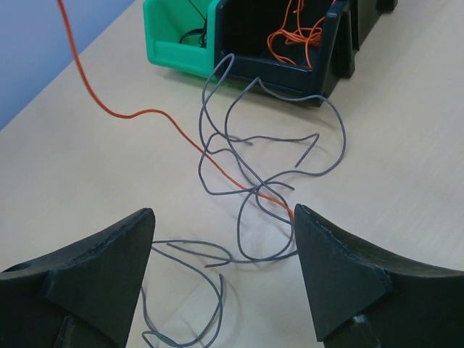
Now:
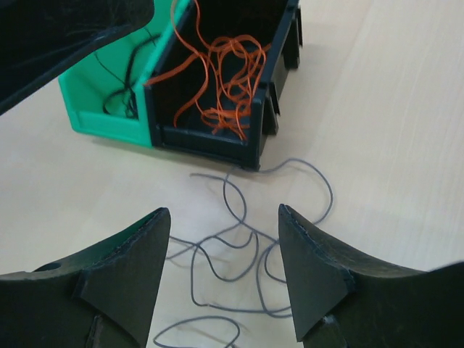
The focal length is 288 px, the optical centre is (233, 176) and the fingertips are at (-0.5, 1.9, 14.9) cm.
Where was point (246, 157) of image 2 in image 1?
[310, 88]
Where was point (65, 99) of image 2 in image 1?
[146, 27]
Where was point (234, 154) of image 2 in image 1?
[296, 84]
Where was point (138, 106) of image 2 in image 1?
[208, 30]
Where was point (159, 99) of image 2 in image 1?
[229, 23]
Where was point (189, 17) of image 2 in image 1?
out of view
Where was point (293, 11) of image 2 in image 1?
out of view
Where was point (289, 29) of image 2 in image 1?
out of view
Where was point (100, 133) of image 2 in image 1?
[171, 62]
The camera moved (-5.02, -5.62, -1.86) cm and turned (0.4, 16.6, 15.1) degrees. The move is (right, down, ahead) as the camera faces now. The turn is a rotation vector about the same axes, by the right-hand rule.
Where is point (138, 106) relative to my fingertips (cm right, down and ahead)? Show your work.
Same point in image 1: (208, 30)
Lens distortion: small
Corrected for the turn = (208, 30) rotated by (-0.4, -16.6, -15.1) degrees = (79, 43)
Parallax in y = 43 - 106 = -63 px
Pixels from centre = 43 - 176 = -133 px
Depth = (focal length * move down - pixels from centre * move ahead) / parallax = (288 * (-5.62) - (-133) * (-1.86)) / (-63) = (-1618.56 - 247.38) / (-63) = -1865.94 / (-63) = 29.6 cm
Right of the camera = (x - centre x) * depth / focal length = (138 - 233) * 29.6 / 288 = -9.8 cm
Down from the camera = (y - centre y) * depth / focal length = (106 - 176) * 29.6 / 288 = -7.2 cm
From the fingertips = (right, down, depth) - fingertips = (-9.8, -7.2, 29.6) - (-0.5, 1.9, 14.9) = (-9.3, -9.1, 14.7) cm
Between the fingers? no
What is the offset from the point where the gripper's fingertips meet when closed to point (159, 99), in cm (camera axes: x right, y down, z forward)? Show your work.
Same point in image 1: (229, 23)
Lens distortion: small
Corrected for the turn = (229, 23) rotated by (-0.4, -16.6, -15.1) degrees = (101, 33)
Parallax in y = 33 - 99 = -66 px
Pixels from centre = 33 - 176 = -143 px
Depth = (focal length * move down - pixels from centre * move ahead) / parallax = (288 * (-5.62) - (-143) * (-1.86)) / (-66) = (-1618.56 - 265.98) / (-66) = -1884.54 / (-66) = 28.6 cm
Right of the camera = (x - centre x) * depth / focal length = (159 - 233) * 28.6 / 288 = -7.3 cm
Down from the camera = (y - centre y) * depth / focal length = (99 - 176) * 28.6 / 288 = -7.6 cm
From the fingertips = (right, down, depth) - fingertips = (-7.3, -7.6, 28.6) - (-0.5, 1.9, 14.9) = (-6.8, -9.5, 13.7) cm
Between the fingers? no
